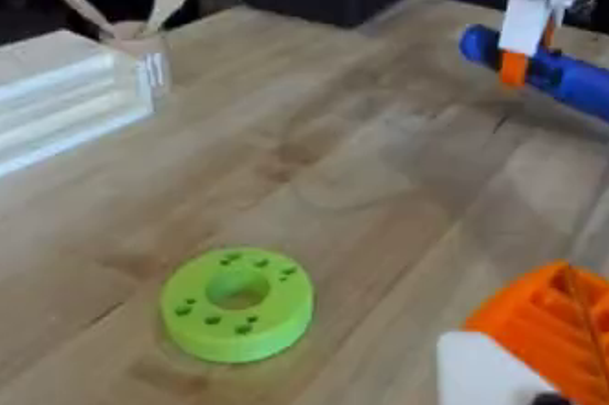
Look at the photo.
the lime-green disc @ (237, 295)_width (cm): 8.9
